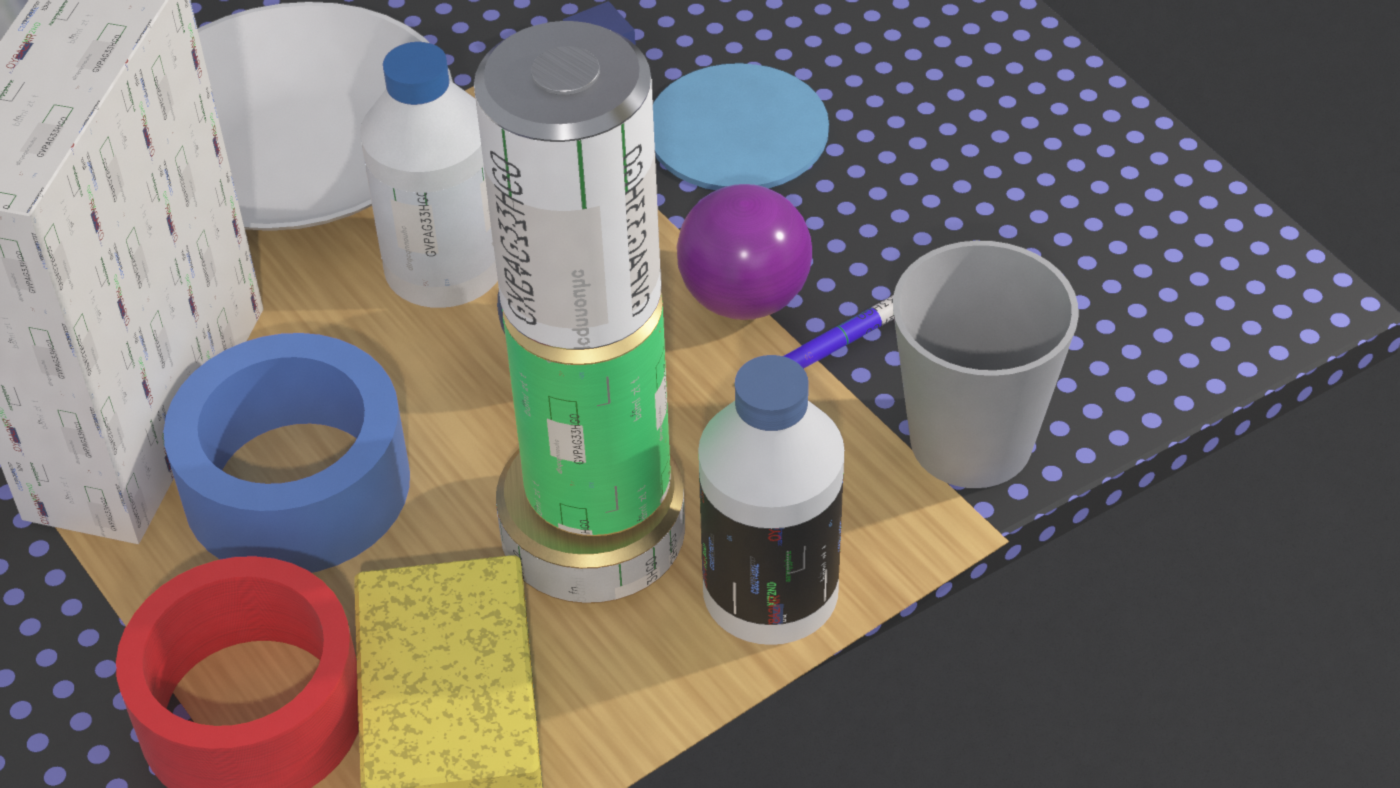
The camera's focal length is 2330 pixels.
The can at (593,429) appears at a camera distance of 97cm.
The scene depth at the coaster at (739,126) is 125cm.
From the viewpoint of this photo, the cup at (980,330) is 109cm away.
The nearer to the camera, of the surface at (1165,503) and the surface at (127,545), is the surface at (127,545).
